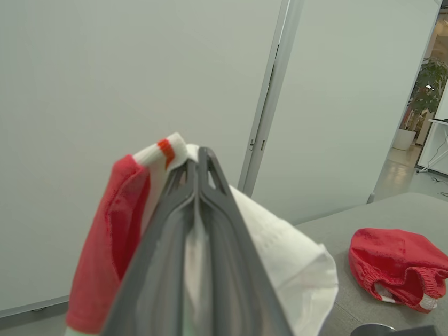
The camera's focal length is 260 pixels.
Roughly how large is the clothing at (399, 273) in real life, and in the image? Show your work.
Actual span ≈ 12.9 cm
Edge pixels: (391, 302), (411, 232)
Span in the image = √((411 − 391)² + (302 − 232)²) = 73 px
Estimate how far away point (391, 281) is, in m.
0.42
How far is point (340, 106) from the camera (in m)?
1.01
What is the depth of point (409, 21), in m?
1.10
